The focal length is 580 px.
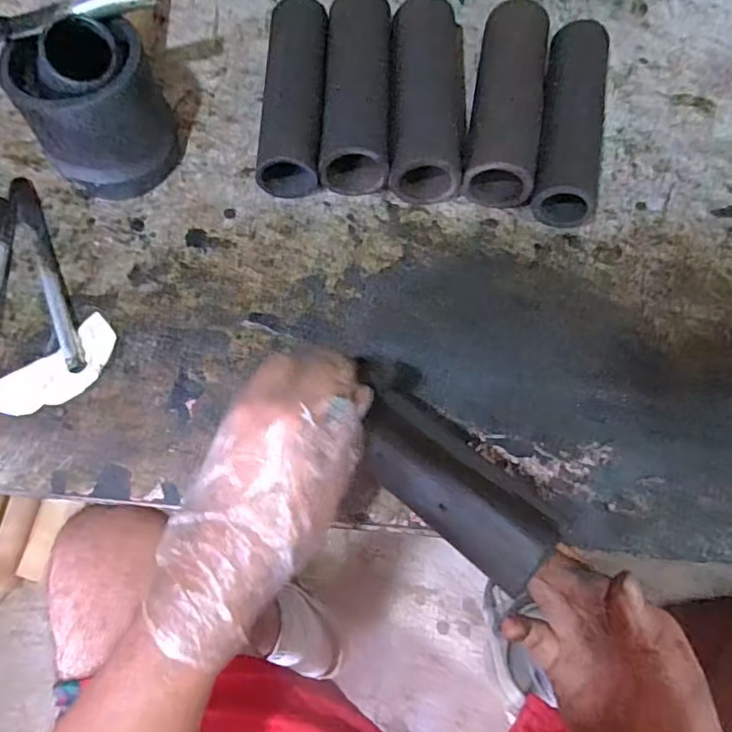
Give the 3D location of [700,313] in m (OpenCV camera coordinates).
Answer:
(0.272, -0.042, 0.475)

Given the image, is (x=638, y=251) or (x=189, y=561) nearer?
(x=189, y=561)

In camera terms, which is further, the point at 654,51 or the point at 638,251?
the point at 654,51

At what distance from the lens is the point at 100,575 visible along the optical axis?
43.3 cm

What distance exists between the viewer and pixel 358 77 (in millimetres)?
502

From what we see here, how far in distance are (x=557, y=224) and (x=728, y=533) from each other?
0.269m

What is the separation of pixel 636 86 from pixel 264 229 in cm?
37.2

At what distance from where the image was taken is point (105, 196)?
0.500 metres

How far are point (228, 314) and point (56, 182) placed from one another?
0.665ft

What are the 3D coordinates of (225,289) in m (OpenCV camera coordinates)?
(-0.115, -0.062, 0.473)

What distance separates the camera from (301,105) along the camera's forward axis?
497 mm

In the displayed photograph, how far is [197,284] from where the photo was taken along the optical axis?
47.3 cm

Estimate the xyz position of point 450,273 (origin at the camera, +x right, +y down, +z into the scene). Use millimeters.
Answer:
(70, -77, 483)

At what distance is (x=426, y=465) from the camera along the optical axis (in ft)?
1.161

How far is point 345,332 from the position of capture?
463 mm

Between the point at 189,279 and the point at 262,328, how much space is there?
76 millimetres

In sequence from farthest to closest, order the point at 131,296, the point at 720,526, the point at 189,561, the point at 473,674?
the point at 473,674 → the point at 131,296 → the point at 720,526 → the point at 189,561

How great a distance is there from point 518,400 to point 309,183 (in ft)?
0.817

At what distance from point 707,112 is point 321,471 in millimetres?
500

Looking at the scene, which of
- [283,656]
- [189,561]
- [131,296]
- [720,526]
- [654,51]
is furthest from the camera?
[283,656]

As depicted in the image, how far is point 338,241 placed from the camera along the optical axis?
0.492 m

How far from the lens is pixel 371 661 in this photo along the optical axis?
88.1 centimetres
